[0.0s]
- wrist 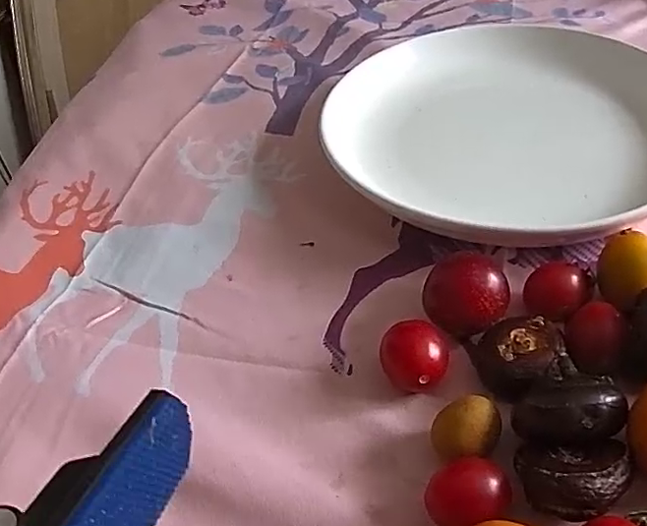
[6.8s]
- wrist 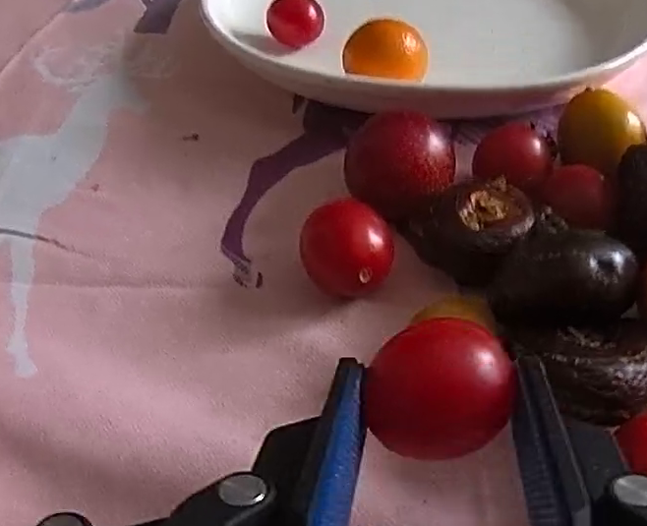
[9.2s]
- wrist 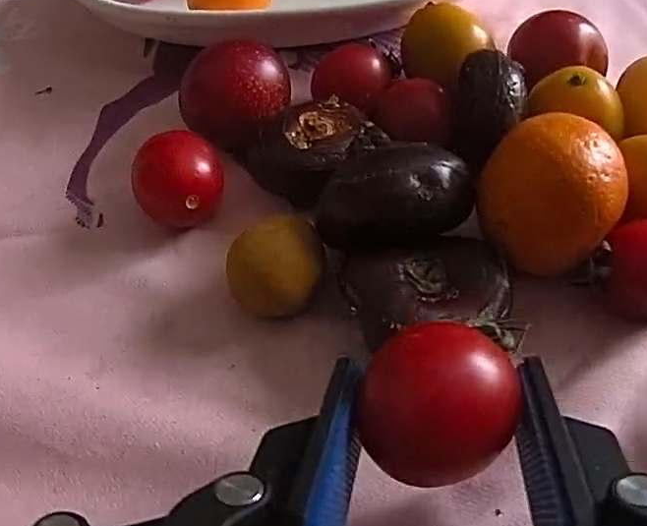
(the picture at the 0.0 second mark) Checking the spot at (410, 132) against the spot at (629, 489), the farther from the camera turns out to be the spot at (410, 132).
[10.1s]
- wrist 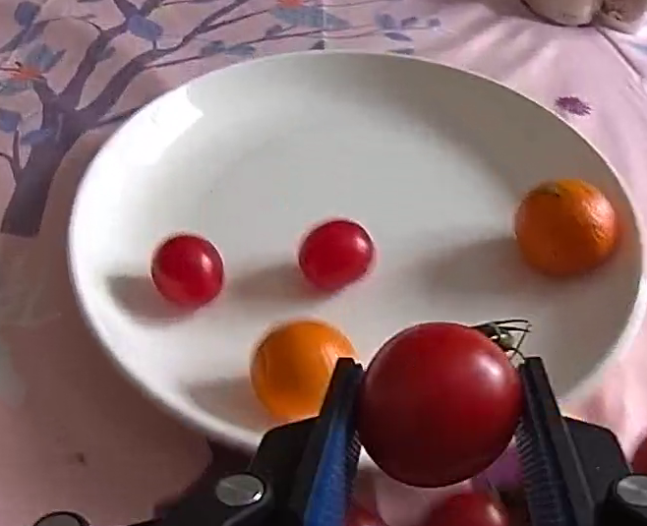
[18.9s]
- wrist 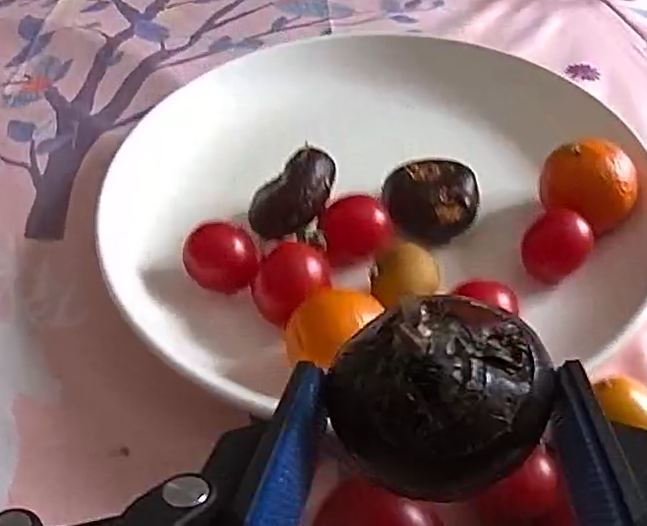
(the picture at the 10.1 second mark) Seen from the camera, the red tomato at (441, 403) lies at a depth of 10.1 centimetres.
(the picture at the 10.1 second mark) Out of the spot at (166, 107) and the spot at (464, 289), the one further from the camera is the spot at (166, 107).
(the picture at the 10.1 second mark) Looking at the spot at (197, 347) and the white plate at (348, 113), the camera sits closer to the spot at (197, 347).
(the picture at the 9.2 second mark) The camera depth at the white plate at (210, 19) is 21.7 centimetres.
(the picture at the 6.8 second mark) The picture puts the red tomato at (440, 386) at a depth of 11.2 centimetres.
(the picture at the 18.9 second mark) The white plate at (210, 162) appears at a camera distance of 30.8 centimetres.
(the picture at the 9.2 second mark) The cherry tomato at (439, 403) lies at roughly 10.1 centimetres from the camera.
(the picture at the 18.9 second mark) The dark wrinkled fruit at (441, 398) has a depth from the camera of 10.2 centimetres.
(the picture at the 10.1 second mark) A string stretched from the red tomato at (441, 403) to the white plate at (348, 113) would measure 26.9 centimetres.
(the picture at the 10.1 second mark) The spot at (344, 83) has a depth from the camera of 35.0 centimetres.
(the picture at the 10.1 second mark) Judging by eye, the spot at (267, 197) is 30.4 centimetres from the camera.
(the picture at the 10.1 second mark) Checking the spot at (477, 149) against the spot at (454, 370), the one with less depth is the spot at (454, 370).
